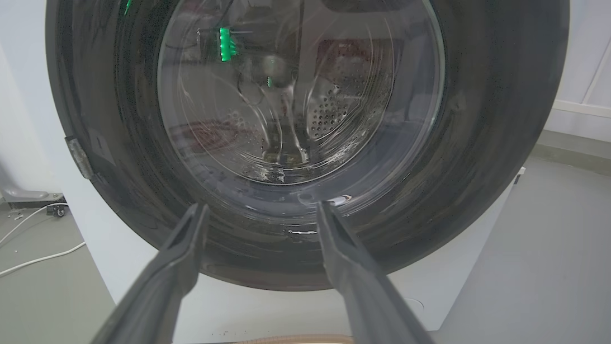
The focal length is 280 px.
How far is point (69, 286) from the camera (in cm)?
71.4
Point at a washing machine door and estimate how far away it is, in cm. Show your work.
Position in the image: (493, 128)
Opposite edges: (71, 145), (533, 145)
Size in pixels = 533 - 71 = 462 px
Real size ~ 47.8 cm
Depth = focal length * real size / size in pixels = 280 * 47.8 / 462 = 29.0 cm
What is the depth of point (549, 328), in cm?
55.0
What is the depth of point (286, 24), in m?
0.288
